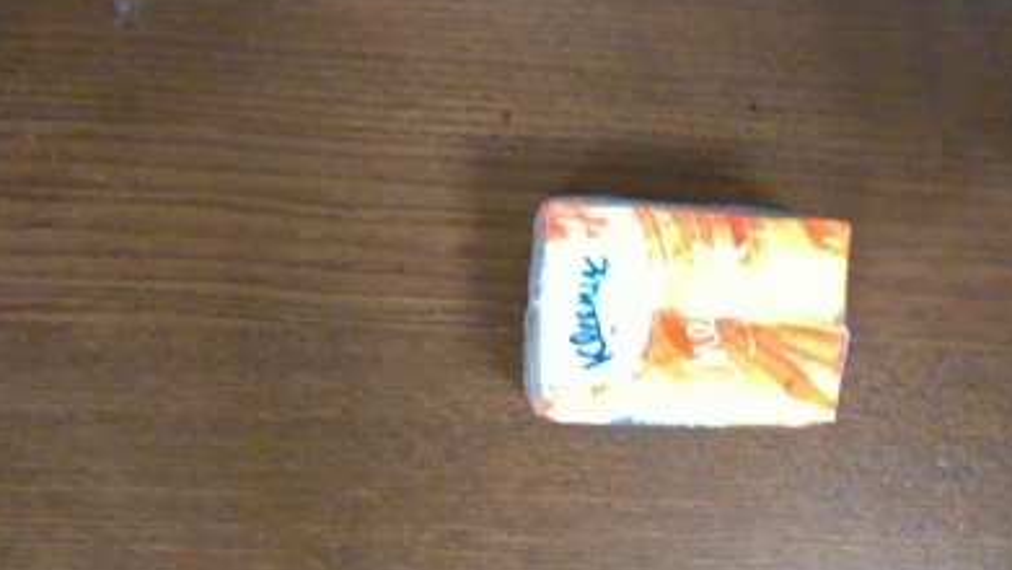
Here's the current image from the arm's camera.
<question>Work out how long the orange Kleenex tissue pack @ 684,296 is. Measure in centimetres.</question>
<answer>8 cm.</answer>
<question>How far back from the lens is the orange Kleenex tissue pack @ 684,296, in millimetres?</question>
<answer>200 mm.</answer>
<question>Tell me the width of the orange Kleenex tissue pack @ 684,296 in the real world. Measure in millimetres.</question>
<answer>52 mm.</answer>
